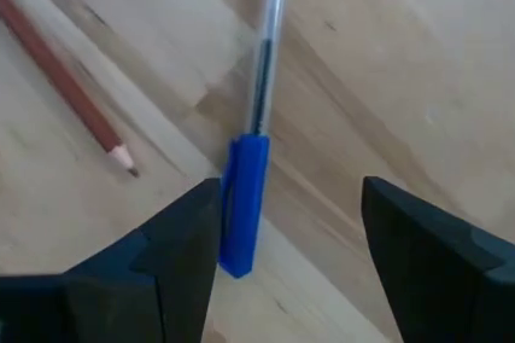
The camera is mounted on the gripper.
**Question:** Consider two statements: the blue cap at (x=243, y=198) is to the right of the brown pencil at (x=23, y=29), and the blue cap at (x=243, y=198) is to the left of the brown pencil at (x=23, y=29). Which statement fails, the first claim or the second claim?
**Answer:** the second claim

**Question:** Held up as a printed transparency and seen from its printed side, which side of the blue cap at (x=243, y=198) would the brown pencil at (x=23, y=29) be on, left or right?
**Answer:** left

